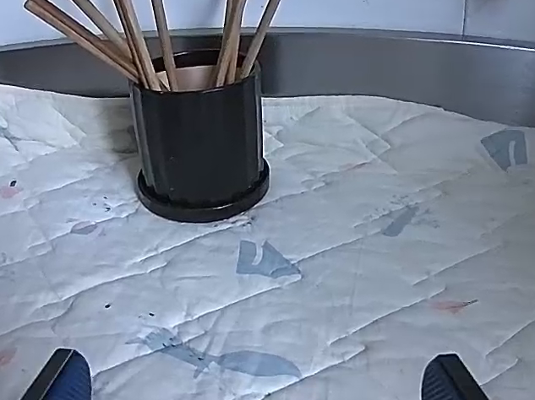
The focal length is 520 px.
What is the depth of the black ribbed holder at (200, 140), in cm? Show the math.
Actual span ≈ 9.7 cm
Edges: (139, 152), (262, 140)
Apparent span = √((262 − 139)² + (152 − 140)²) = 124 px
Distance from the camera = focal length × actual span ÷ apparent span = 520 × 9.7 ÷ 124 = 40.7 cm
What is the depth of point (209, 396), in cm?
27.2
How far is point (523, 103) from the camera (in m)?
0.446
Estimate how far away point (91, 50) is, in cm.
33.9
